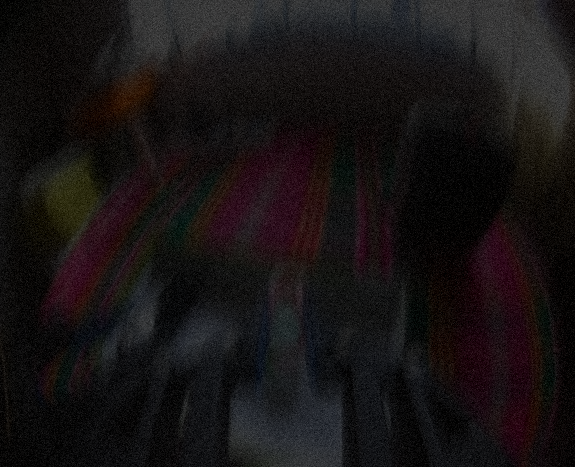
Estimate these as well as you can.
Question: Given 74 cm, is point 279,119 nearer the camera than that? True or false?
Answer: True

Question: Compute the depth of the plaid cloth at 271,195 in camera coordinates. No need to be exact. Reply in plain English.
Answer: The estimated depth of the plaid cloth at 271,195 from the camera is 29 cm.

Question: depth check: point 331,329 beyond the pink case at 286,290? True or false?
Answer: False

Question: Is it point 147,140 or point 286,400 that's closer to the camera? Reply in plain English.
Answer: Of point 286,400 and point 147,140, the one nearer the lens is point 286,400.

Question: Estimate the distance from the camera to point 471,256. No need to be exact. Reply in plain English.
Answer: The distance between the camera and point 471,256 comes out to 19 cm.

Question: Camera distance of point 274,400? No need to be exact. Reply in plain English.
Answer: Point 274,400 sits 13 cm from the camera.

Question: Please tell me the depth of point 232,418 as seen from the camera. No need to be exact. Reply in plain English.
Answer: Point 232,418 appears at a camera distance of 12 cm.

